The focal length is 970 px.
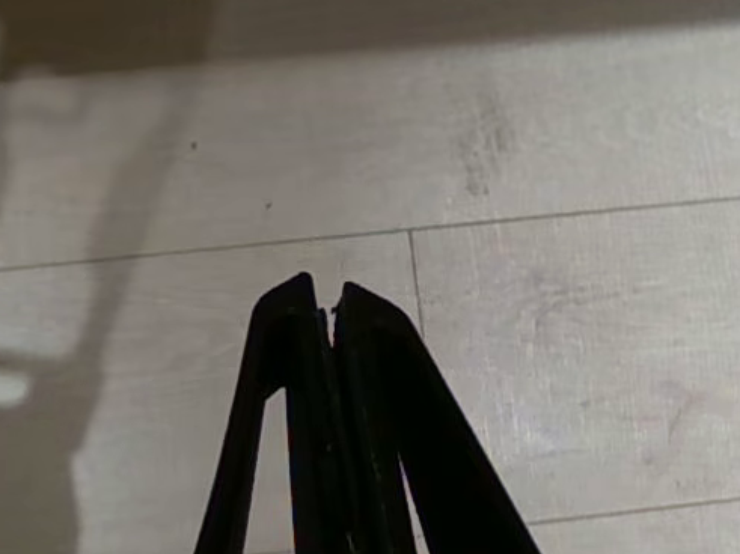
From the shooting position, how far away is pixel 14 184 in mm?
609

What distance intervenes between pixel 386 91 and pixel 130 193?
7.17 inches

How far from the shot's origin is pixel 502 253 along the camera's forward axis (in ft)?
2.133

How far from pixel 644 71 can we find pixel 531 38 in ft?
0.260

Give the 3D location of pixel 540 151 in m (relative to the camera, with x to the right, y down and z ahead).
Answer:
(0.108, -0.082, 0.666)

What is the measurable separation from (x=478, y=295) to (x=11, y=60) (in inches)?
13.46

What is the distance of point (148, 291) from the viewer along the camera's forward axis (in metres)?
0.611

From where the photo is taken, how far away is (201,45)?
2.113 feet

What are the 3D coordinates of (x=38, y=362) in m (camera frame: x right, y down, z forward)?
(-0.212, 0.053, 0.592)

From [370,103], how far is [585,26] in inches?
6.17

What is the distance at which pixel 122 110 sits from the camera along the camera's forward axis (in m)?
0.628

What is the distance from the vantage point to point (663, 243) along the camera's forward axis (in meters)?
0.668

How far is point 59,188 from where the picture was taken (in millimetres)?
613

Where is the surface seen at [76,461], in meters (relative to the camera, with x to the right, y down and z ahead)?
(-0.186, 0.115, 0.585)

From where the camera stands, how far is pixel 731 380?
0.658 meters

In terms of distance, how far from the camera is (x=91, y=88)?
2.059ft

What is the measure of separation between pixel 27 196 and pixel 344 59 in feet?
0.744

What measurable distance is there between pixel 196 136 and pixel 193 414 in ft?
0.596
